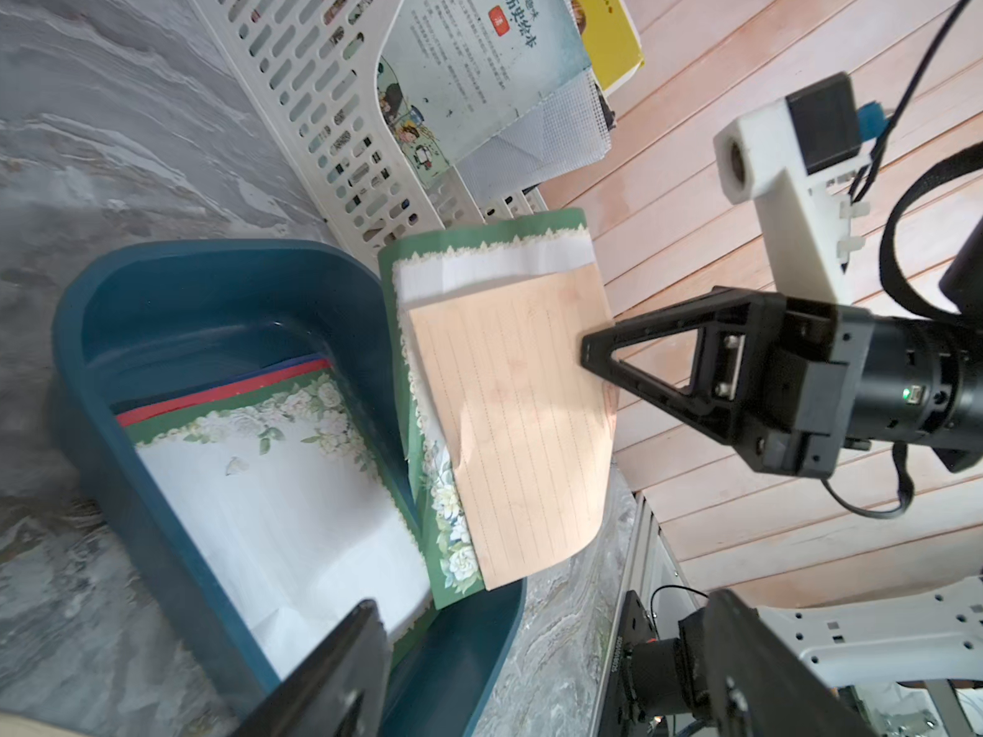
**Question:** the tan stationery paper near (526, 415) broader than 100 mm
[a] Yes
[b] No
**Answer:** b

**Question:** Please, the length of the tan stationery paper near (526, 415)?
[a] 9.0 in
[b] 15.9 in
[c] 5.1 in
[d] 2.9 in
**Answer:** c

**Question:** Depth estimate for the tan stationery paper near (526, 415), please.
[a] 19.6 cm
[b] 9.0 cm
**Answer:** a

